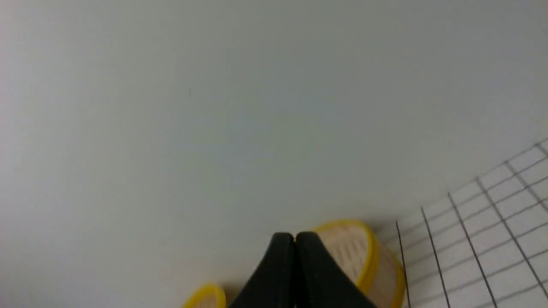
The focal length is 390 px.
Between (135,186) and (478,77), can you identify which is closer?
(478,77)

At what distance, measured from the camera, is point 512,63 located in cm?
51.2

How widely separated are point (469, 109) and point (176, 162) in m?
0.467

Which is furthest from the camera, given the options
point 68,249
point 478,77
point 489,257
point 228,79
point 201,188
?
point 68,249

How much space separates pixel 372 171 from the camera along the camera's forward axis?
0.618m

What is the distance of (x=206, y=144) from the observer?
64.4cm

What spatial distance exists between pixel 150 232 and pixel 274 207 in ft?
0.852

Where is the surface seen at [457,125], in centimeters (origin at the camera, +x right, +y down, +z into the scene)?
(25.1, -5.2, 56.0)

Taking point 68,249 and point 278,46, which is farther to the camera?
point 68,249

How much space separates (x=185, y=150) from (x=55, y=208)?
0.324 m

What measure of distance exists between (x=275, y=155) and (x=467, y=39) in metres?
0.318

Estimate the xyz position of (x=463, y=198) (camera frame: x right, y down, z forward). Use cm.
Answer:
(26.6, 5.5, 57.5)

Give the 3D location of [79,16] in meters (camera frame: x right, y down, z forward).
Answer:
(-0.297, -0.213, 0.573)

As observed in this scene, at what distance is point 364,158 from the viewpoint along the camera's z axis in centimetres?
61.0

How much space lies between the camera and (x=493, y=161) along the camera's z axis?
572mm

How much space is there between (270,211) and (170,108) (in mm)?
243

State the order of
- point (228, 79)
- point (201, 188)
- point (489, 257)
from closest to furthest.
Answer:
1. point (489, 257)
2. point (228, 79)
3. point (201, 188)

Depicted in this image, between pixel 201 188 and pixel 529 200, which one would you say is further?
pixel 201 188

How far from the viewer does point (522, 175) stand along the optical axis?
523 millimetres

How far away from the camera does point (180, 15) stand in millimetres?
553

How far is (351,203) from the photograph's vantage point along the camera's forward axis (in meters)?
0.652

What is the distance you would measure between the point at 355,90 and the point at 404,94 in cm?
6.9

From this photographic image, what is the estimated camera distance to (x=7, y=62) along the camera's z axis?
626 millimetres
